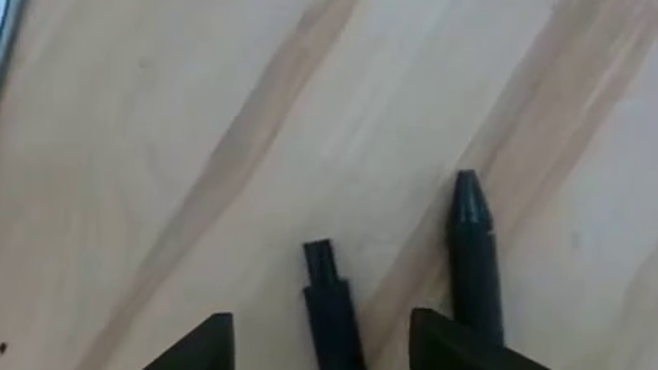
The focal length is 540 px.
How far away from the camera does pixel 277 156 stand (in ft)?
0.384

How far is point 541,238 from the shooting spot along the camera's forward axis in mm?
120

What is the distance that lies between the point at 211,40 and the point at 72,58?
3.1cm

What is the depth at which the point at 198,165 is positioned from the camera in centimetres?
11.5

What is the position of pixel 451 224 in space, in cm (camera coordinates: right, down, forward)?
(2.5, 0.9, 11.6)

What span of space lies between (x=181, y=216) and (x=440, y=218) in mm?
56

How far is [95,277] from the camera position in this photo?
4.35 inches

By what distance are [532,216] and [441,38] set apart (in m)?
0.043

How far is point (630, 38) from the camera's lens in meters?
0.126

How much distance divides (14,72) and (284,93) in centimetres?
6.0

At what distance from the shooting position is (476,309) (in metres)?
0.111

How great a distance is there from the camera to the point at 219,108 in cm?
11.7

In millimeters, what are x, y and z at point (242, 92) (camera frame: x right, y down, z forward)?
(-19, -20, 118)

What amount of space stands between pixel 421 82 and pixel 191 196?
0.056 m

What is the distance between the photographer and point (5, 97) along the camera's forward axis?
113 mm

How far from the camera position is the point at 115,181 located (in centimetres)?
11.3

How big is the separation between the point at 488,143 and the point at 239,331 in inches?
2.64

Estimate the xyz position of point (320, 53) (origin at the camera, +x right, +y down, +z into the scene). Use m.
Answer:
(-0.002, -0.028, 0.120)
